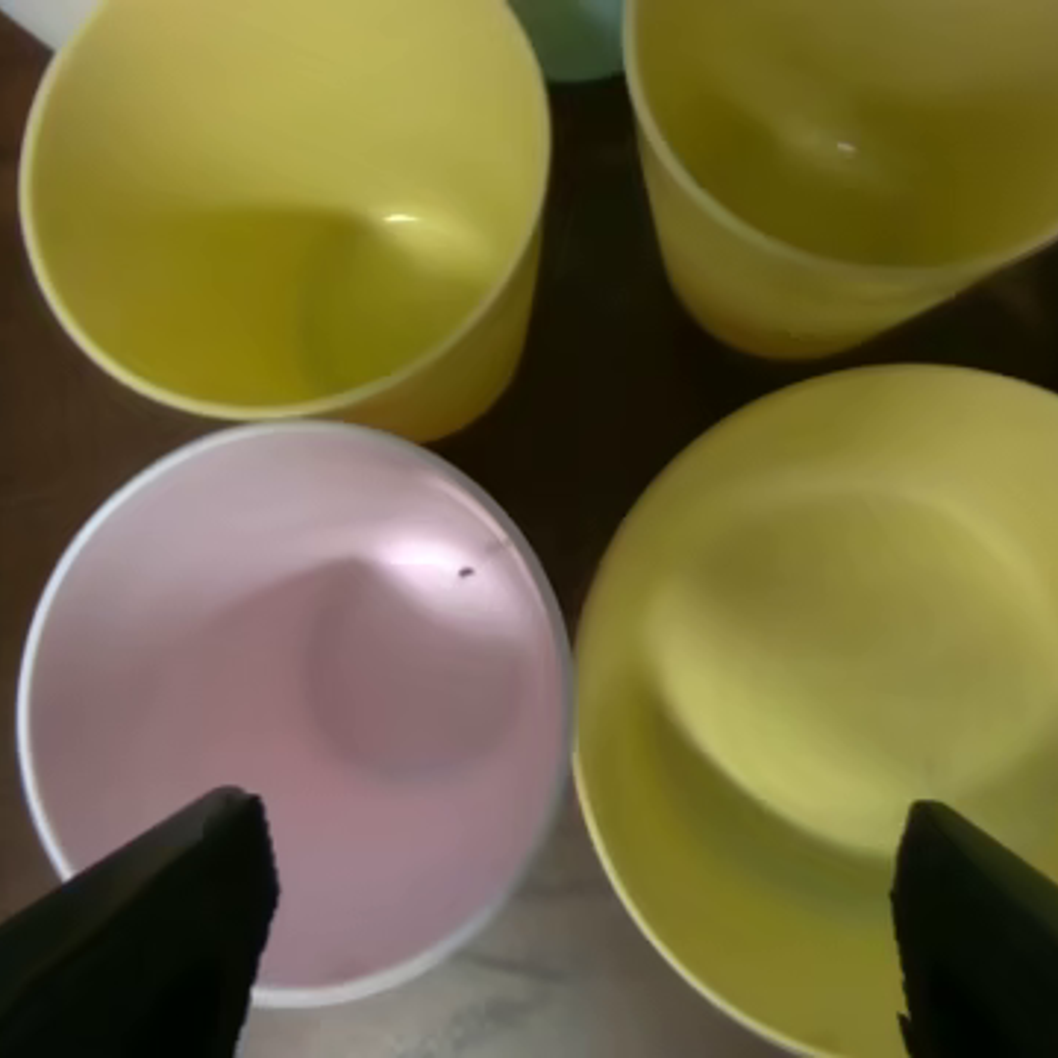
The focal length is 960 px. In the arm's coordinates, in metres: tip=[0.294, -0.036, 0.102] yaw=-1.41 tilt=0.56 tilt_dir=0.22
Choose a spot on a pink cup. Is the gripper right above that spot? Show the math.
Pink cup: pixel (295, 645)
Spot straight below the gripper: (585, 783)
Error right in the picture ~ -0.063 m
Error up in the picture ~ 0.023 m
Picture right, in the arm's axes = (cos(yaw), sin(yaw)) = (cos(-1.41), sin(-1.41)) = (0.160, -0.987)
Picture up, in the arm's axes = (-sin(yaw), cos(yaw)) = (0.987, 0.160)
Move = error right * picture right + error up * picture up = -0.063 * (0.160, -0.987) + 0.023 * (0.987, 0.160) = (0.013, 0.066) m
Target = tip + move = (0.294, -0.036) + (0.013, 0.066) = (0.307, 0.030) m
Distance to move = sqrt(0.013**2 + 0.066**2) = 0.067 m
Lined up (within 0.02 m)? 0.067 >= 0.02, so no
